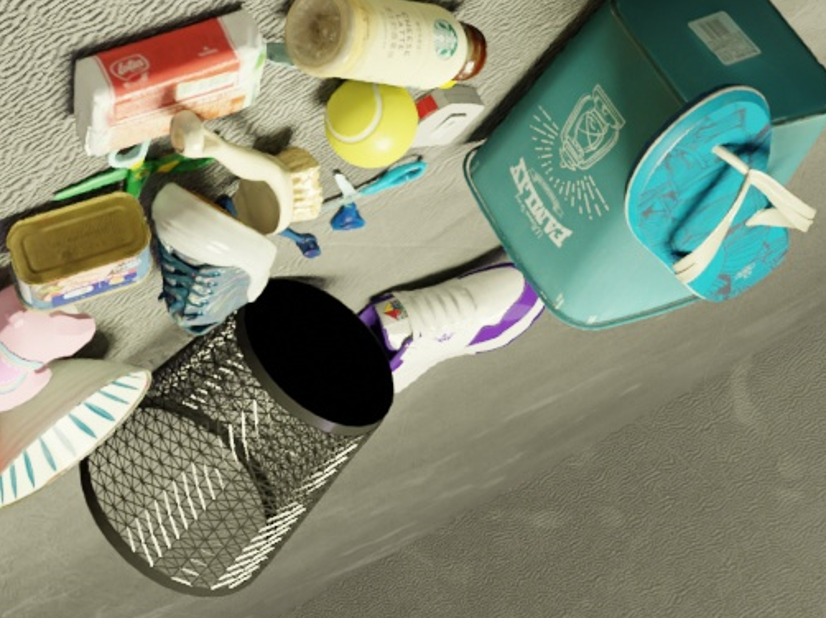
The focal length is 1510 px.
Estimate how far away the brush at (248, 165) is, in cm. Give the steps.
Edges: (173, 147), (323, 198)
Physical size parallel to the image plane: about 10.6 cm
Size in the image = sqrt((323 - 173)^2 + (198 - 147)^2) = 158 px
Distance from the camera = focal length * physical size / size in the image = 1510 * 10.6 / 158 = 101.3 cm
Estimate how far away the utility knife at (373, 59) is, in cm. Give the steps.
Edges: (269, 58), (472, 48)
Physical size parallel to the image plane: about 13.6 cm
Size in the image = sqrt((472 - 269)^2 + (58 - 48)^2) = 203 px
Distance from the camera = focal length * physical size / size in the image = 1510 * 13.6 / 203 = 101.2 cm
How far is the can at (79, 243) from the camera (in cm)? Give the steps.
Edges: (12, 271), (151, 231)
Physical size parallel to the image plane: about 10.1 cm
Size in the image = sqrt((151 - 12)^2 + (271 - 231)^2) = 145 px
Distance from the camera = focal length * physical size / size in the image = 1510 * 10.1 / 145 = 105.2 cm
